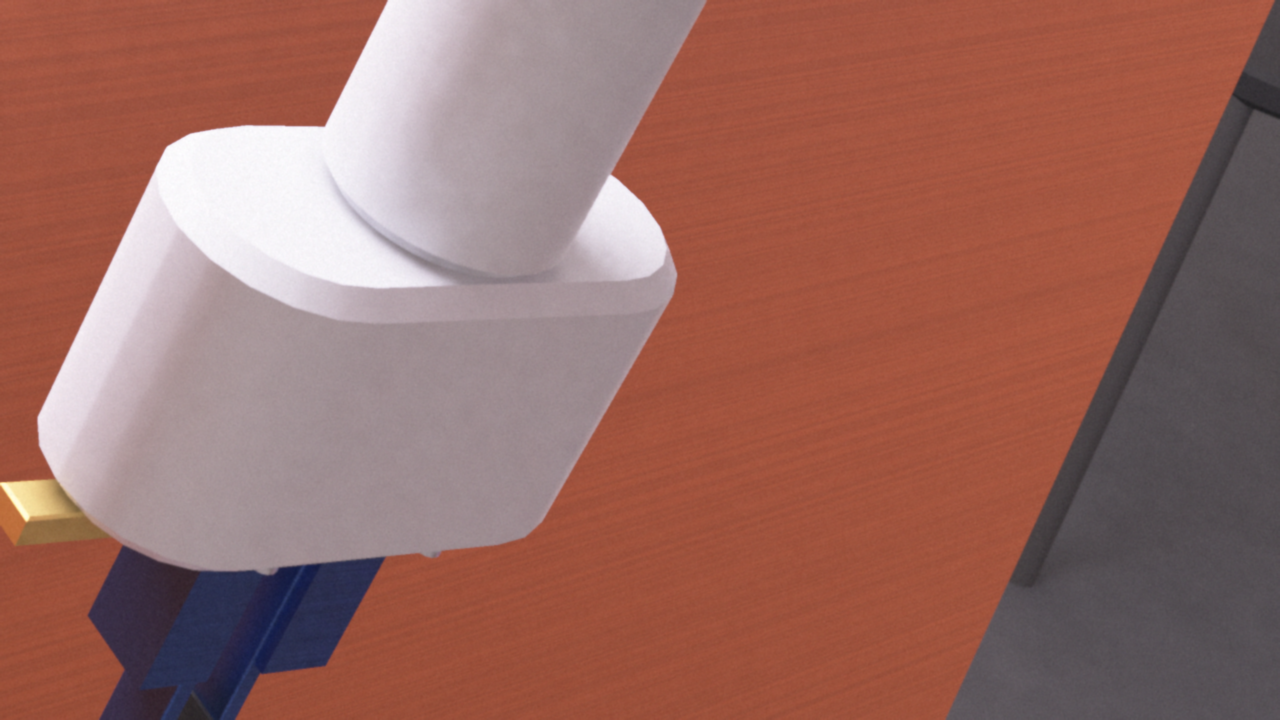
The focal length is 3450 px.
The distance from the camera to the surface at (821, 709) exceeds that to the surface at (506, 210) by 53.7 centimetres.
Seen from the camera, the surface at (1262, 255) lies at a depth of 344.1 centimetres.
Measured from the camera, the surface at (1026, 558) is 266.1 centimetres away.
